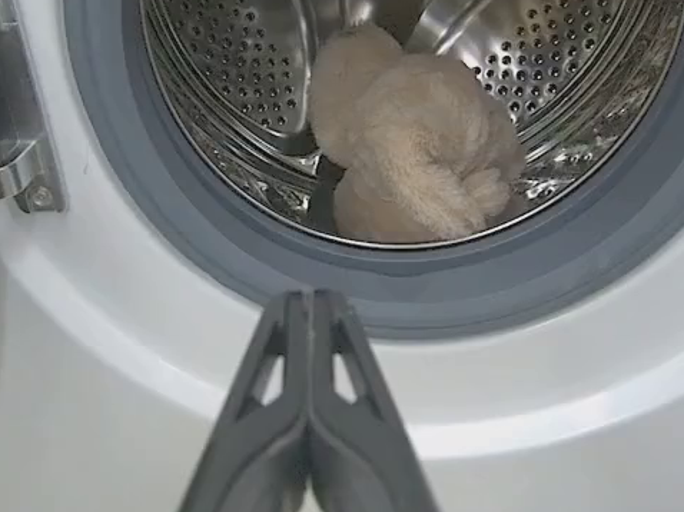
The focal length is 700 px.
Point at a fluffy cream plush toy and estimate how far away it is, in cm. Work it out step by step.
Pixel: (408, 122)
Opposite edges: (325, 154), (503, 108)
Span in pixels = sqrt((503 - 325)^2 + (154 - 108)^2) = 184 px
Physical span ≈ 13.5 cm
Distance from the camera = focal length * physical span / span in pixels = 700 * 13.5 / 184 = 51.4 cm
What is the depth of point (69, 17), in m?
0.33
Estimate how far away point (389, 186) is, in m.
0.47
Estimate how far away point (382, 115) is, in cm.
49.3
